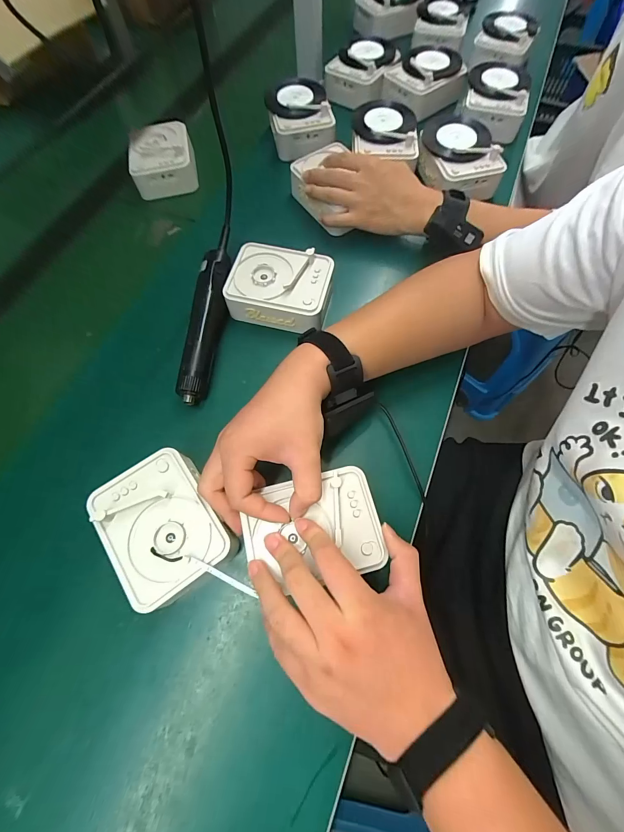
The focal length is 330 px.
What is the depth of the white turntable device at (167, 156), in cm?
56.4
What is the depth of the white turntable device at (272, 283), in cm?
44.0
